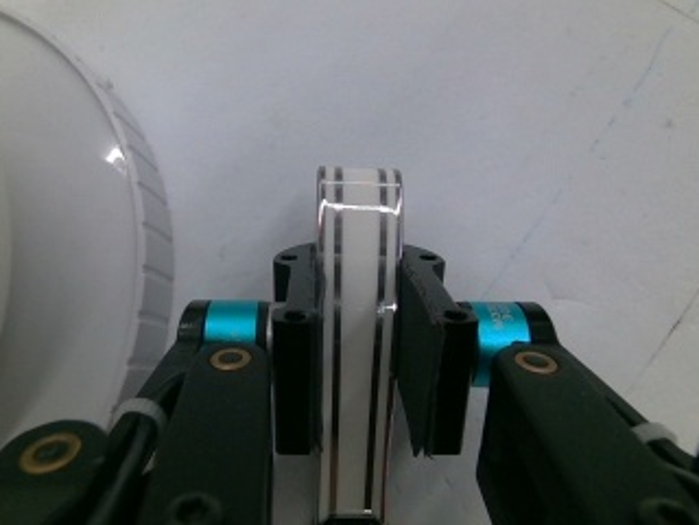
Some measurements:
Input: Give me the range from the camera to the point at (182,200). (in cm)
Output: 12.1 cm
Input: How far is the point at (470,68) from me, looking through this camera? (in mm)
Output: 127 mm
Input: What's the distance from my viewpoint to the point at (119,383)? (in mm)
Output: 99 mm
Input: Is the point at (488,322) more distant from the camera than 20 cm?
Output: no
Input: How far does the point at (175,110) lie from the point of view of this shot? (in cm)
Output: 12.6 cm
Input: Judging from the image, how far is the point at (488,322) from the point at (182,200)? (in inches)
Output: 3.2 in
